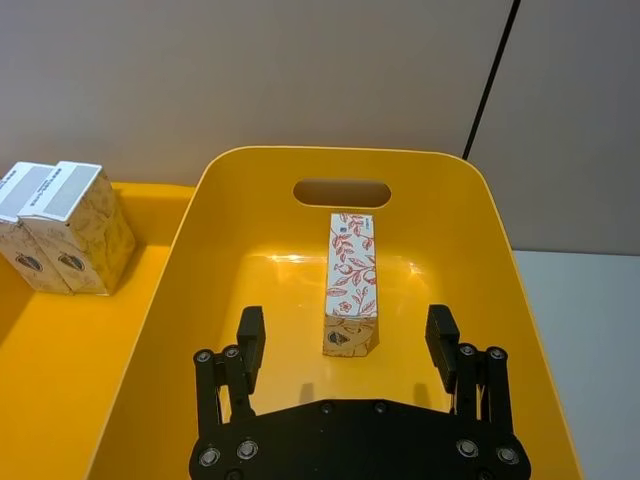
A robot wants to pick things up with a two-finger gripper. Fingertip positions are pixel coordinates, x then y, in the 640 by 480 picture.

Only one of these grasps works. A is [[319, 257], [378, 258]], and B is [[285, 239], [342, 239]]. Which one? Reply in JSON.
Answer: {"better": "A", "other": "finger_hits_object"}

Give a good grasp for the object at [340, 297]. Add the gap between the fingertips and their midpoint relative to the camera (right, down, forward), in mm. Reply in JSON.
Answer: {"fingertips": [[313, 280], [384, 284]], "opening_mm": 58, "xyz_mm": [22, 34, 318]}

